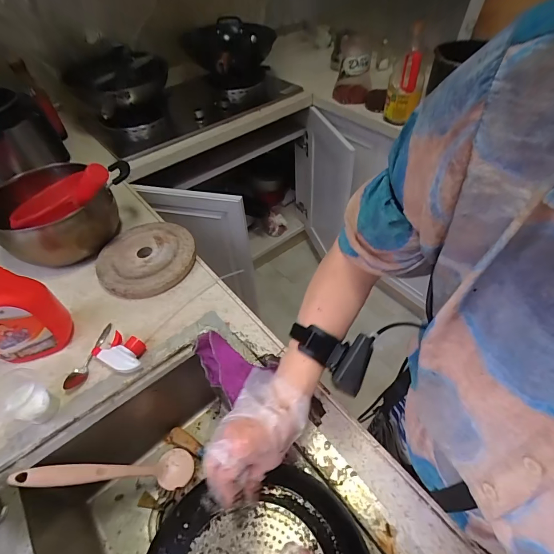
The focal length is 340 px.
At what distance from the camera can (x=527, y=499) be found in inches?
9.77

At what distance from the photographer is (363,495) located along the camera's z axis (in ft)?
1.412

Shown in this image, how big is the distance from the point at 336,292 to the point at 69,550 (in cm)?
57.2

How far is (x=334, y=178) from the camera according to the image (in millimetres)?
1458

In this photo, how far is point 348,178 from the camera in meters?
1.466

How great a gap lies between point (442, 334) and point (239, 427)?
0.228 metres

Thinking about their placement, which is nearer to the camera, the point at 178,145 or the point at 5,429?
the point at 5,429

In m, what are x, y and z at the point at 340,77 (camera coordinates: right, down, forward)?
(0.238, -0.746, 1.258)

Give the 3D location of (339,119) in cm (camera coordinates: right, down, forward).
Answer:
(25.0, -63.6, 136.0)

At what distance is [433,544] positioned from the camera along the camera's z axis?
395 millimetres

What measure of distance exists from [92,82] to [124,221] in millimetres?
549

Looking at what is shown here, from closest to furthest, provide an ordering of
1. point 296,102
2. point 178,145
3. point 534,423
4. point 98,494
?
point 534,423 → point 98,494 → point 178,145 → point 296,102

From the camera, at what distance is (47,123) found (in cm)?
88.2

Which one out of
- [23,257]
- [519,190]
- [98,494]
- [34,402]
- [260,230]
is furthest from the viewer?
[260,230]

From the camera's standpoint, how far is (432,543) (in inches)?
15.55

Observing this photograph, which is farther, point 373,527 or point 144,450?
point 144,450

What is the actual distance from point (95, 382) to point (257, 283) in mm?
1353

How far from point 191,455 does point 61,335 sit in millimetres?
319

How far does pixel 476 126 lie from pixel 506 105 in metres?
0.018

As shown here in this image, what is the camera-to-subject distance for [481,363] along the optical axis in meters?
0.247

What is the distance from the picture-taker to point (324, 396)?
520 millimetres

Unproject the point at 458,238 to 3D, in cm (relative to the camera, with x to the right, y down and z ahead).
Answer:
(13.0, -2.7, 24.0)

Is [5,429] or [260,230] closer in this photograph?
[5,429]
